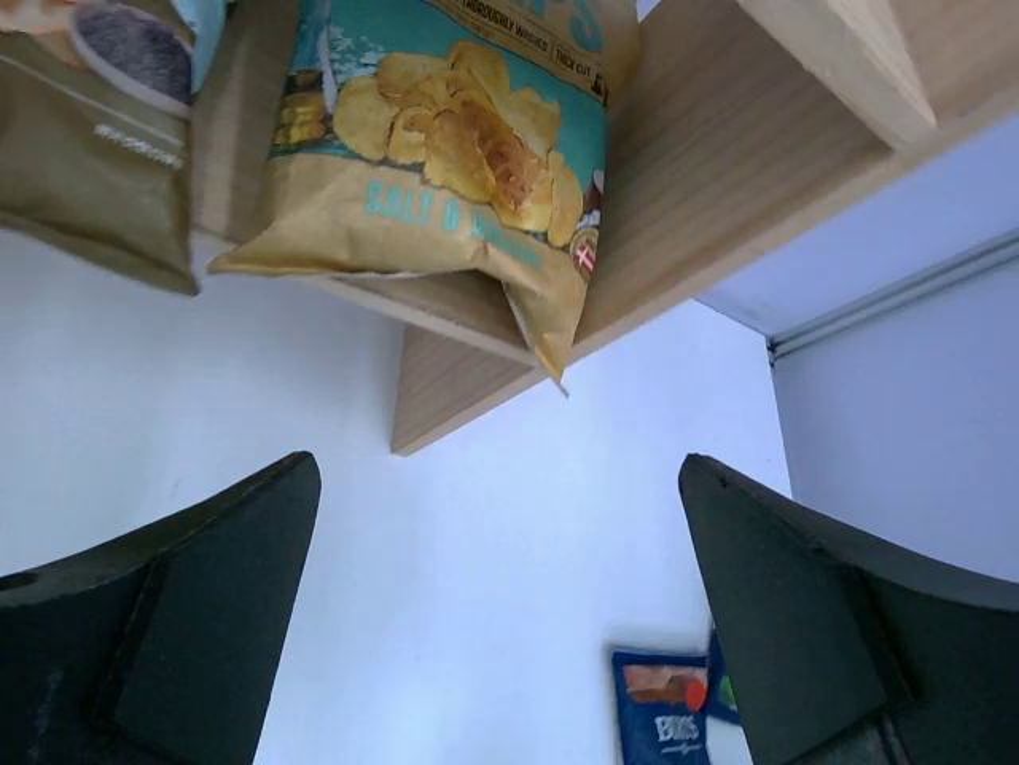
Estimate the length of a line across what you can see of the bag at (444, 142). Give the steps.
Physical span ~ 15.8 cm
Endpoints: (285, 92), (601, 192)
Span in the image = sqrt((601 - 285)**2 + (192 - 92)**2) = 331 px
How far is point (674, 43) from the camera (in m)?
0.35
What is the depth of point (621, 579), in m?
0.63
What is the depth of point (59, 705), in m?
0.06
